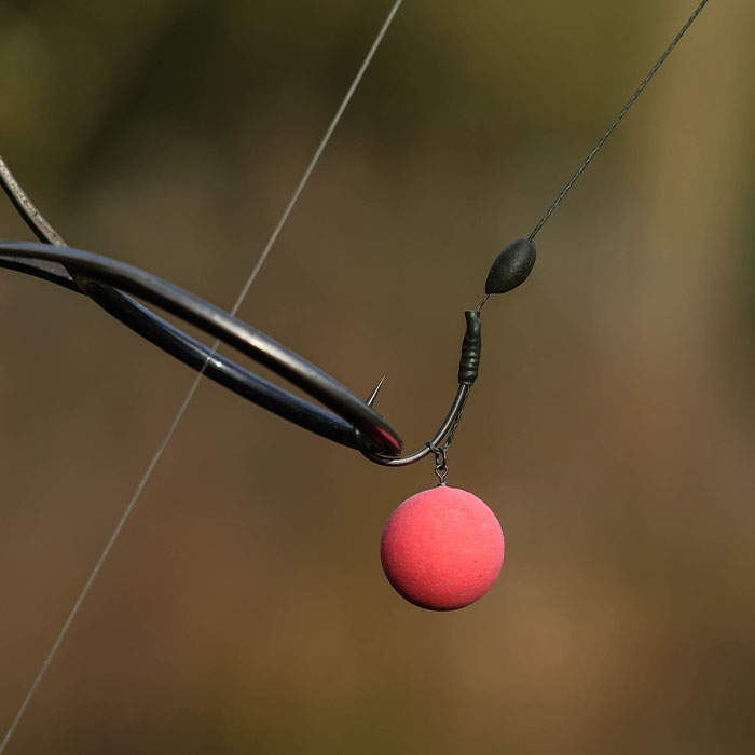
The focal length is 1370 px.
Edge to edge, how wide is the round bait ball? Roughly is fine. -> 15 millimeters
